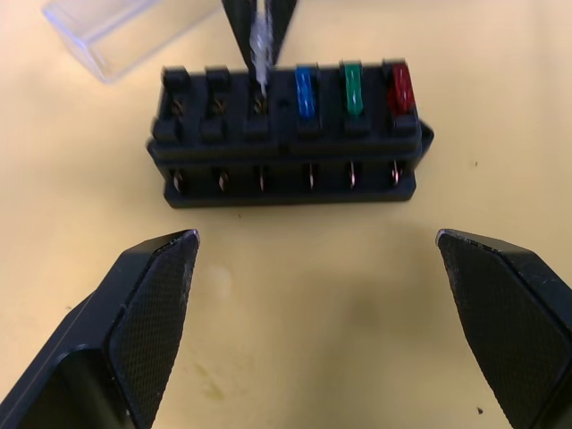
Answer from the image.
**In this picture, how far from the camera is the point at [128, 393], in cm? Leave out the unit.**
6

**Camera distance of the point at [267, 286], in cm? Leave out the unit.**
11

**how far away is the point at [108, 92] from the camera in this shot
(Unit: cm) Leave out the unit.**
15

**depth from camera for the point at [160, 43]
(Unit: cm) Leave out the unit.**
16

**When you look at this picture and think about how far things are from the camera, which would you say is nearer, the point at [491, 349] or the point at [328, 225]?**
point at [491, 349]

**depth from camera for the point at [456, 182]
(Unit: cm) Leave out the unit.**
12

